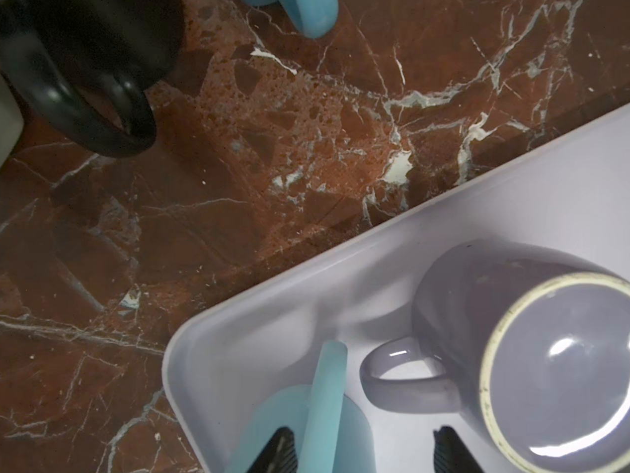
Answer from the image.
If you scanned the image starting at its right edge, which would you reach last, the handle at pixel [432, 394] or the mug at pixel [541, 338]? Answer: The handle
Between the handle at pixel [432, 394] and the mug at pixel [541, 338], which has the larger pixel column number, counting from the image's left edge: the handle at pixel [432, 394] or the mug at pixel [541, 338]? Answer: The mug
